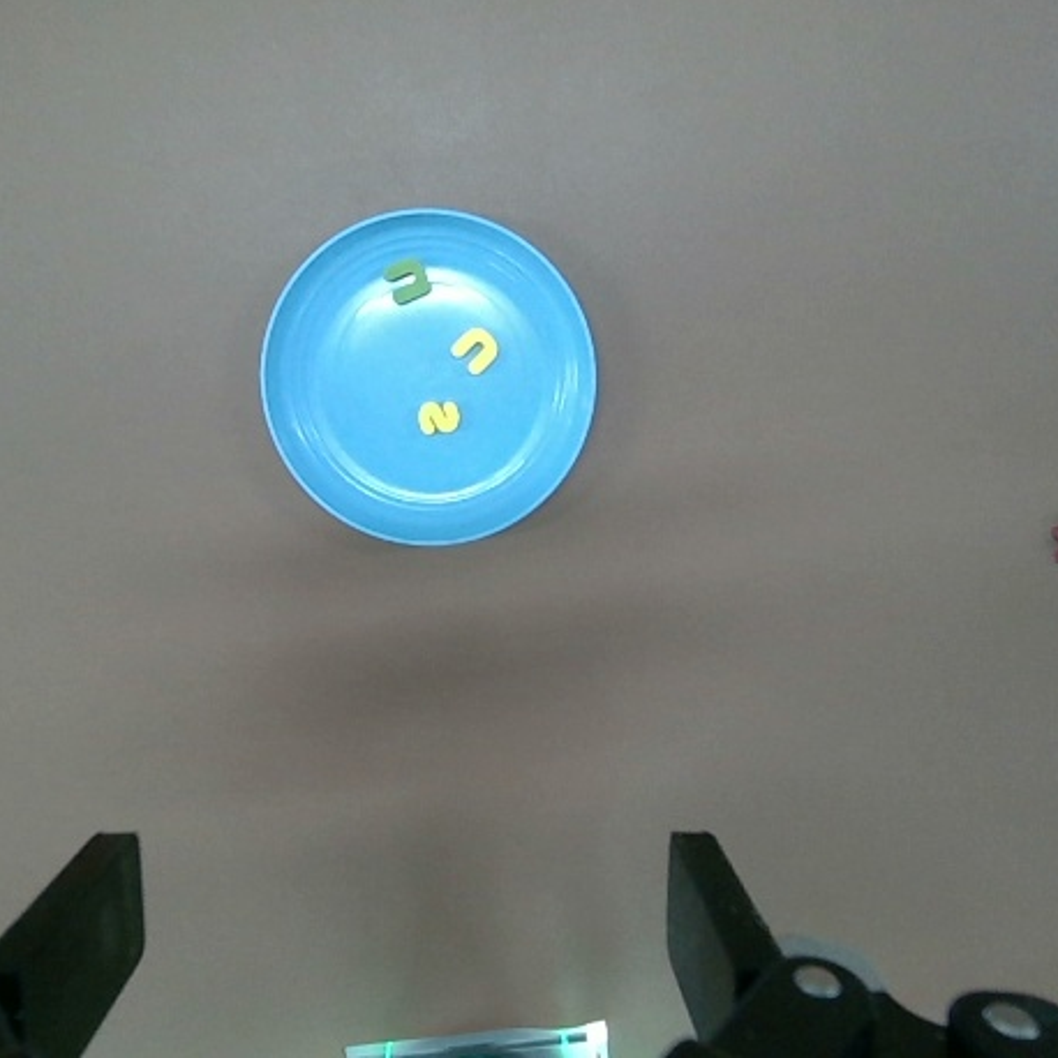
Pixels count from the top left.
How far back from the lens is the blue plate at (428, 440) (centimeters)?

55.2cm

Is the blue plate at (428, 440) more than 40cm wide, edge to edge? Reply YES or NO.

NO

